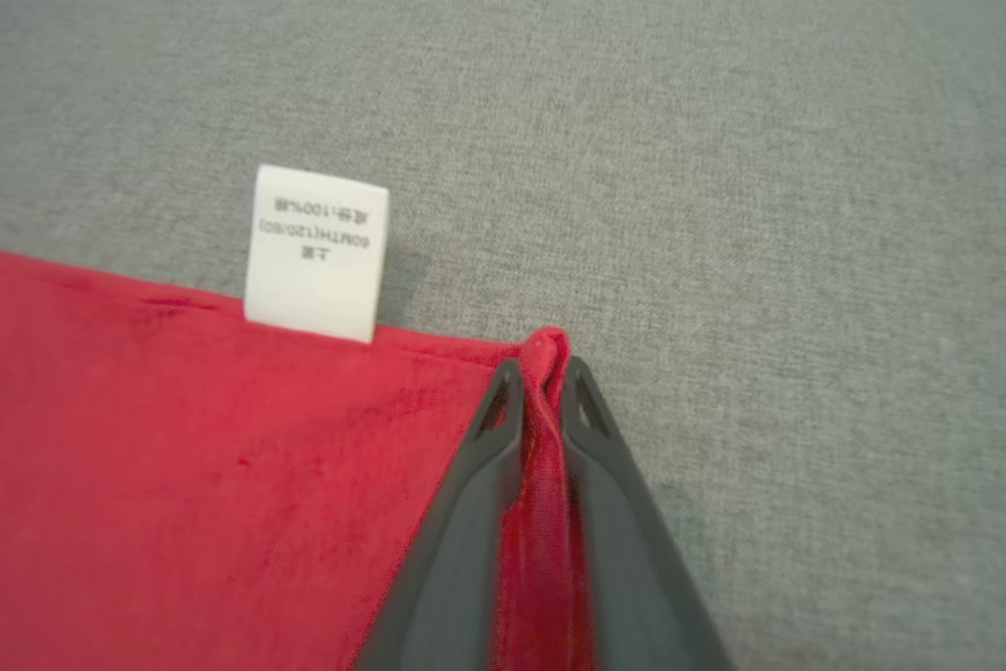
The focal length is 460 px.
the white care label at (319, 220) - width:
1.1 inches
the garment at (191, 458) camera distance:
3.6 inches
